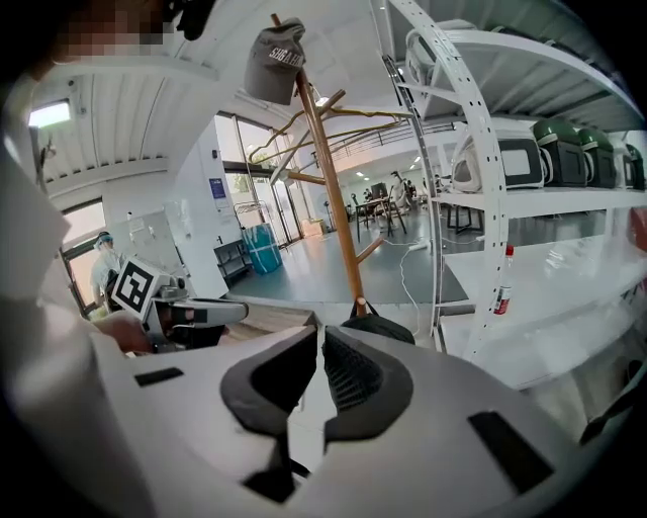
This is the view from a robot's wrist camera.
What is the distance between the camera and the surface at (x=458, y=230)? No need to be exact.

Roughly 81 in.

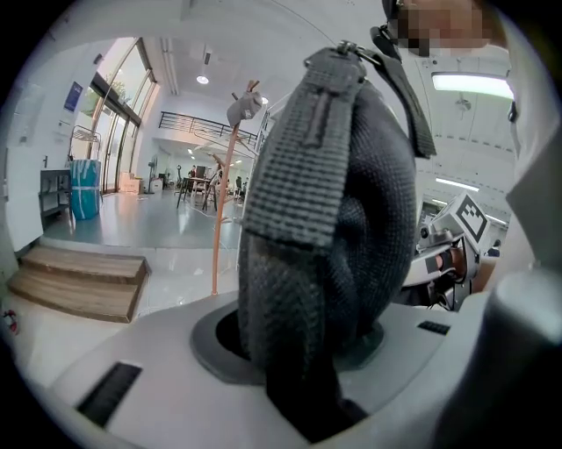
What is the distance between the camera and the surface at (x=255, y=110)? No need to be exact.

Roughly 23 in.

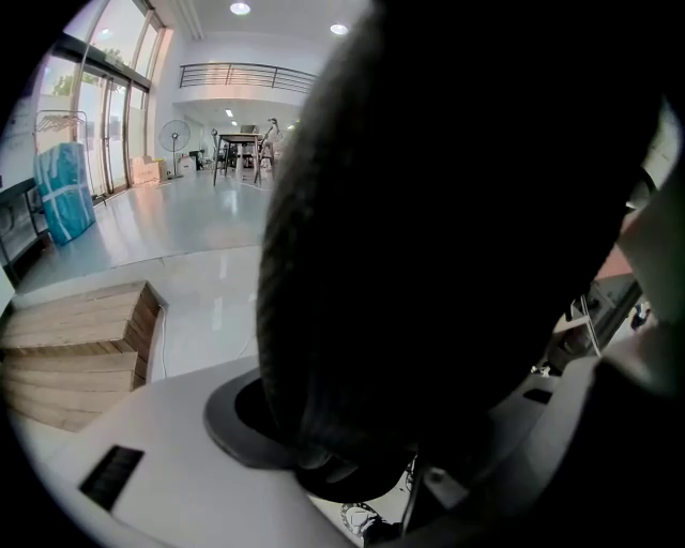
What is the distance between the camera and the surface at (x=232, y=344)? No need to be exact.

Roughly 24 in.

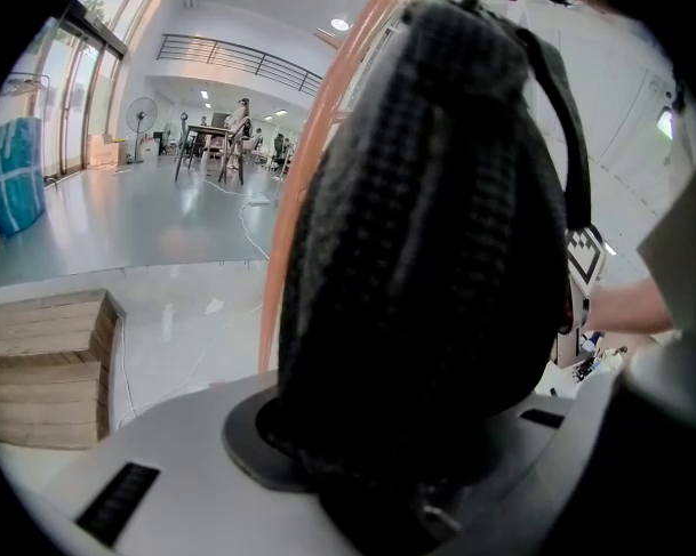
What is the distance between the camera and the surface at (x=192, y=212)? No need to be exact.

Roughly 45 in.

